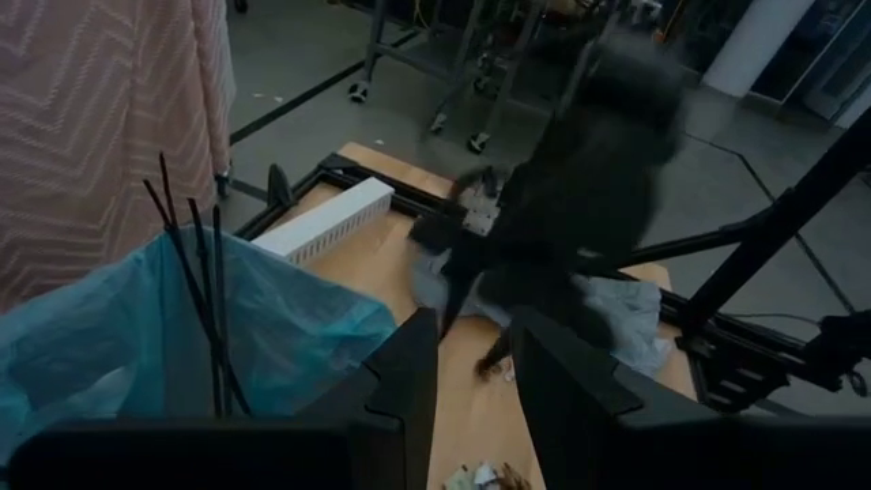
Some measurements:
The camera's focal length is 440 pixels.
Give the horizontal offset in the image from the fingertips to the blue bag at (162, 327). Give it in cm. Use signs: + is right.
-21.5

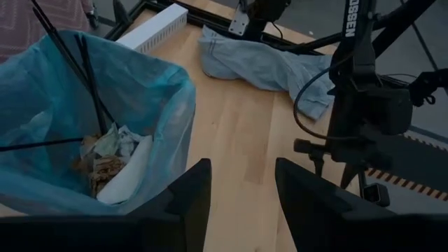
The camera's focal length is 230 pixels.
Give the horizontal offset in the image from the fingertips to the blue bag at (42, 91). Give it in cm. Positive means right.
-23.3

